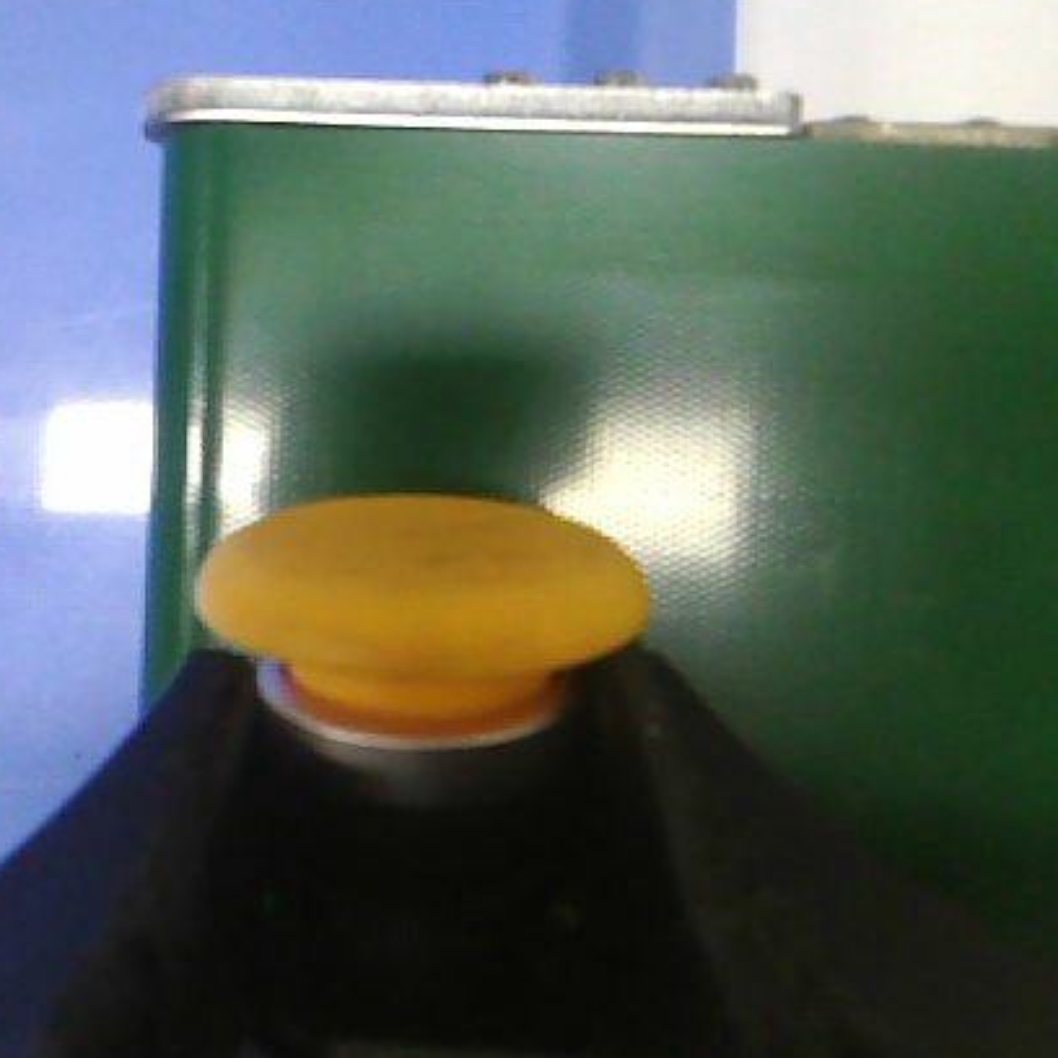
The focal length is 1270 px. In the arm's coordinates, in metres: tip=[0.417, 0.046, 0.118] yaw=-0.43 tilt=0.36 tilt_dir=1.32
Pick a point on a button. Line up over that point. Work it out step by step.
Button: at (421, 592)
Going straight down, the gripper lands at: (417, 817)
Error right in the picture ≈ 0.000 m
Error up in the picture ≈ 0.022 m
Picture right, in the arm's axes = (cos(yaw), sin(yaw)) = (cos(-0.43), sin(-0.43)) = (0.909, -0.417)
Picture up, in the arm's axes = (-sin(yaw), cos(yaw)) = (0.417, 0.909)
Move = error right × picture right + error up × picture up = 0.000 × (0.909, -0.417) + 0.022 × (0.417, 0.909) = (0.009, 0.020) m
Goal = tip + move = (0.417, 0.046) + (0.009, 0.020) = (0.426, 0.066) m
Length of the move = √(0.009² + 0.020²) = 0.022 m
Already lined up (within 0.02 m)? 0.022 ≥ 0.02, so no
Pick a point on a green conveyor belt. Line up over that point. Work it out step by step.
Green conveyor belt: at (836, 535)
Going straight down, the gripper lands at: (417, 817)
Error right in the picture ≈ 0.046 m
Error up in the picture ≈ 0.025 m
Picture right, in the arm's axes = (cos(yaw), sin(yaw)) = (cos(-0.43), sin(-0.43)) = (0.909, -0.417)
Picture up, in the arm's axes = (-sin(yaw), cos(yaw)) = (0.417, 0.909)
Move = error right × picture right + error up × picture up = 0.046 × (0.909, -0.417) + 0.025 × (0.417, 0.909) = (0.052, 0.004) m
Goal = tip + move = (0.417, 0.046) + (0.052, 0.004) = (0.469, 0.050) m
Length of the move = √(0.052² + 0.004²) = 0.052 m
Already lined up (within 0.02 m)? 0.052 ≥ 0.02, so no
